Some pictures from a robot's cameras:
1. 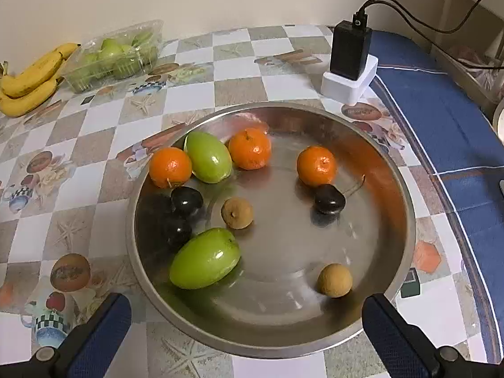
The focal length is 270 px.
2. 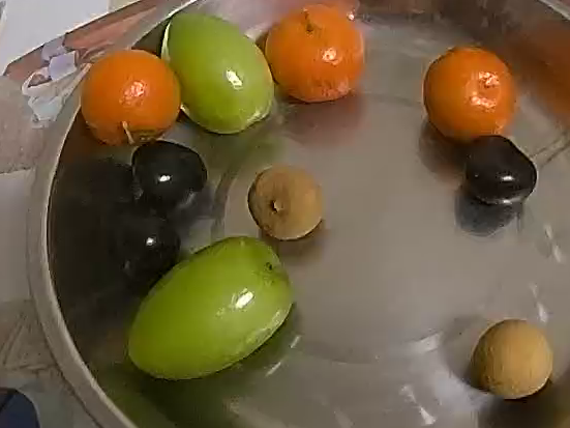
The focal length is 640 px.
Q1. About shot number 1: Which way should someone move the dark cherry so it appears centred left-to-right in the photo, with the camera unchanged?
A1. left

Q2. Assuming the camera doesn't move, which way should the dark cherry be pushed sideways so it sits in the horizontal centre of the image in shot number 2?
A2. left

